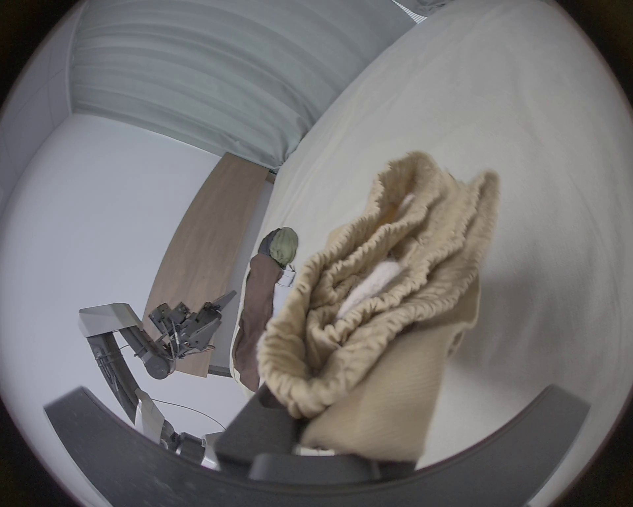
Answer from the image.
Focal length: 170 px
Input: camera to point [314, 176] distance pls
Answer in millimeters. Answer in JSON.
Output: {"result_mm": 550}
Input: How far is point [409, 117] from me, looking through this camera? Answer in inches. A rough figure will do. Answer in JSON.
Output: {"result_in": 9}
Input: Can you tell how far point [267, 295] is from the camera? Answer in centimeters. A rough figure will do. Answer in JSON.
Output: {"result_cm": 45}
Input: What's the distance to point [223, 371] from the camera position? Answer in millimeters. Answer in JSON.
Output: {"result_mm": 733}
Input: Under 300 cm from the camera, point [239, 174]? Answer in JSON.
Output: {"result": true}
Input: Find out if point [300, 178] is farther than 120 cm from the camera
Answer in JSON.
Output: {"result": false}
